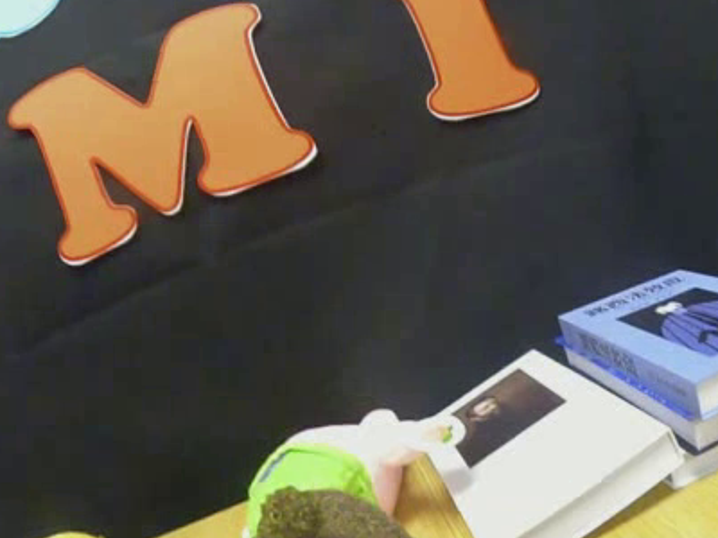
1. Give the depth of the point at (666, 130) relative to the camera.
73.0 cm.
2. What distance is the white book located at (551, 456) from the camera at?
39.5 cm.
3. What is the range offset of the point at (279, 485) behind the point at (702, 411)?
7.4 cm.
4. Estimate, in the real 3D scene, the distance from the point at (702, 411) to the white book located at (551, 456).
12.0 cm.
